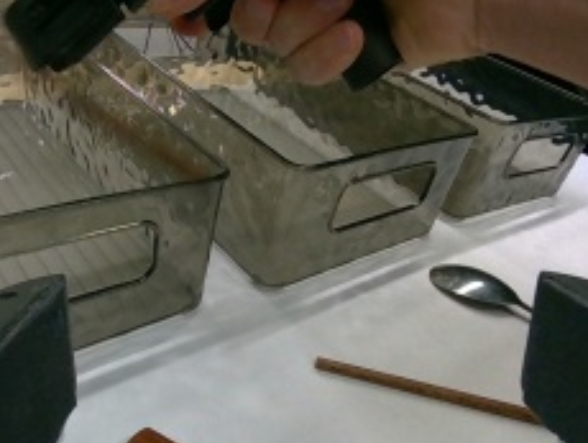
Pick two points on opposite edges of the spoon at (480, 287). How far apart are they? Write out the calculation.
Actual span ≈ 5.5 cm
Edge pixels: (429, 273), (520, 299)
Apparent span = sqrt((520 - 429)^2 + (299 - 273)^2) = 95 px
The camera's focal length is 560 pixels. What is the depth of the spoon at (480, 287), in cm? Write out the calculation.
Depth = focal length * actual span / apparent span = 560 * 5.5 / 95 = 32.4 cm
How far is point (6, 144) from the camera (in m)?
0.368
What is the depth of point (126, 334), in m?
0.255
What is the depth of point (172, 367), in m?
0.245
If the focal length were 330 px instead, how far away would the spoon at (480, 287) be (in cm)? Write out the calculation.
Depth = focal length * actual span / apparent span = 330 * 5.5 / 95 = 19.1 cm
